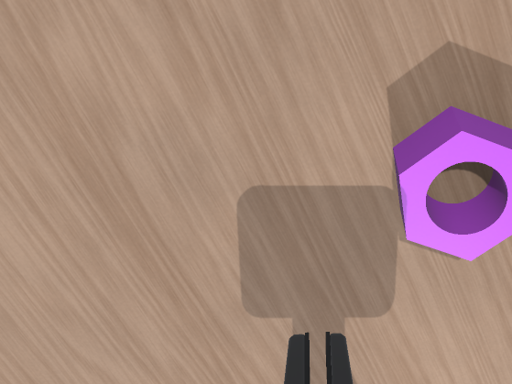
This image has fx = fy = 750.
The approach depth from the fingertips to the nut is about 3 in.
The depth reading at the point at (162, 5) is 7 in.
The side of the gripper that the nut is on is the right.
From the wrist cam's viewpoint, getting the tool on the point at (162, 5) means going up.
